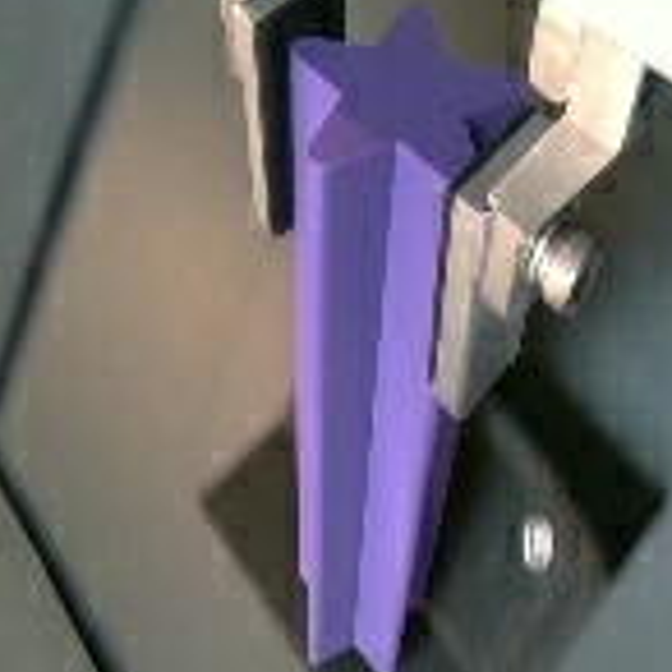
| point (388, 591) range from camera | 19.4 centimeters |
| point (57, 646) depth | 35.2 centimeters |
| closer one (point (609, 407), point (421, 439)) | Point (421, 439) |
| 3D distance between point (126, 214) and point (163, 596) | 13.4 centimeters |
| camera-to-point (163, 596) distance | 33.1 centimeters |
